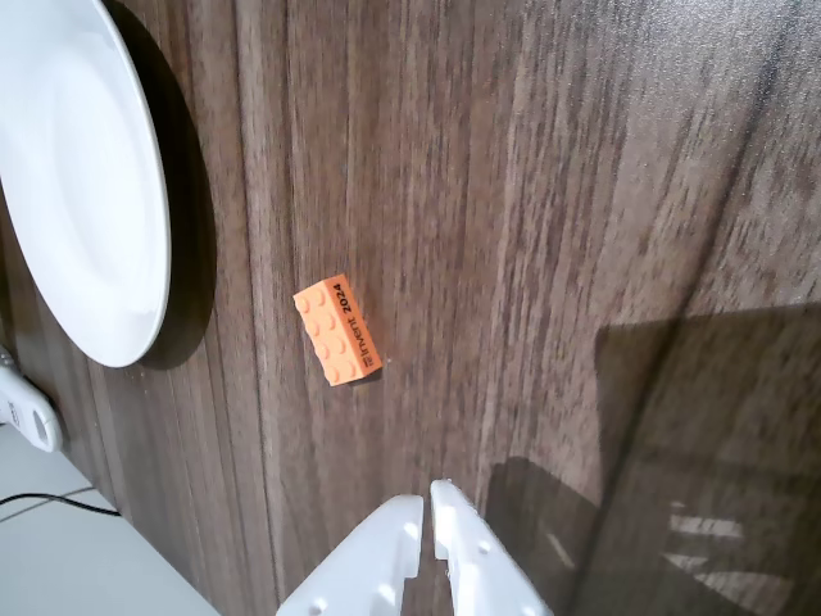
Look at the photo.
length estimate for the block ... 0.036 m
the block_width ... 0.020 m
